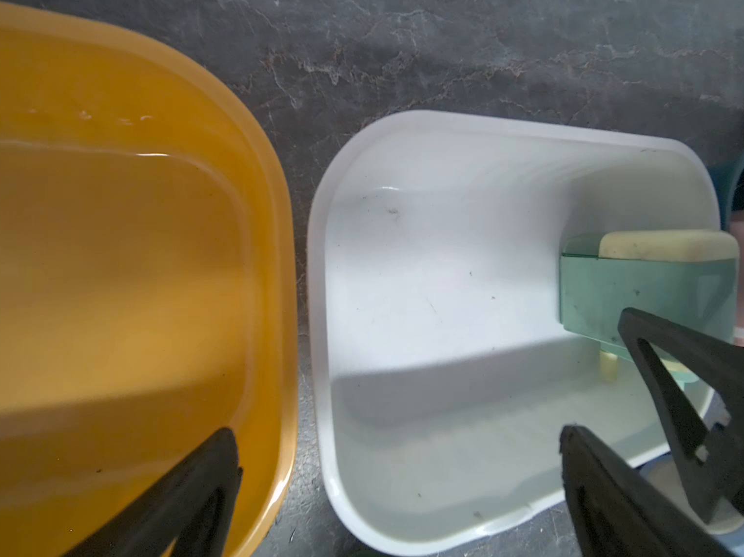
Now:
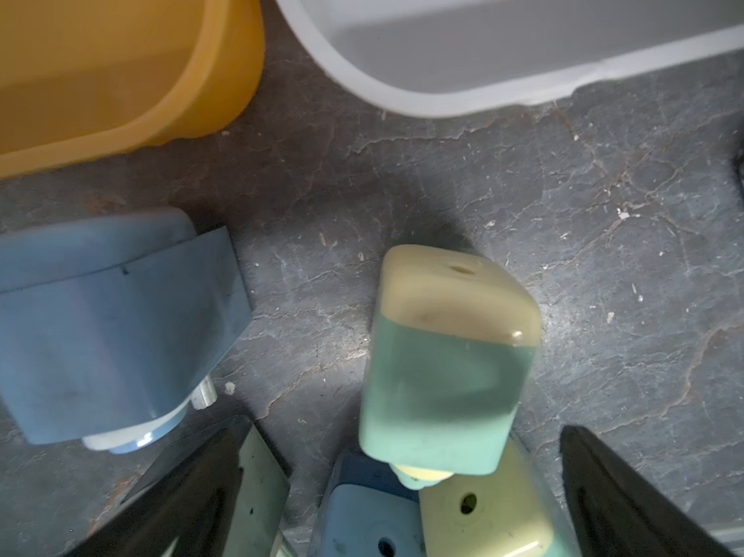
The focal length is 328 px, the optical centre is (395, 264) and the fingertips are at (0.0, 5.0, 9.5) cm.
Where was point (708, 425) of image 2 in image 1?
out of view
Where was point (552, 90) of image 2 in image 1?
[503, 528]
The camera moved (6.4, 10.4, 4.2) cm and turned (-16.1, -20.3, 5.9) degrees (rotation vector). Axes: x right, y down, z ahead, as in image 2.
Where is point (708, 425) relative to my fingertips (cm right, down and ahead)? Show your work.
In image 1: out of view, so can't triangulate
Depth by eye ≈ 20.8 cm
Right of the camera ≈ 20.0 cm
Down from the camera ≈ 9.7 cm
Offset = (right, down, depth) − fingertips = (20.0, 9.7, 20.8) − (0.0, 5.0, 9.5) = (20.0, 4.7, 11.3) cm
Between the fingers? no
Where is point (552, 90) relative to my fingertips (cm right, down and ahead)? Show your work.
In image 1: (503, 528)
Lens distortion: small, but non-square pixels can throw off triangulation
Depth by eye ≈ 9.6 cm
Right of the camera ≈ 4.6 cm
Down from the camera ≈ -4.8 cm
Offset = (right, down, depth) − fingertips = (4.6, -4.8, 9.6) − (0.0, 5.0, 9.5) = (4.6, -9.8, 0.1) cm
Between the fingers? no
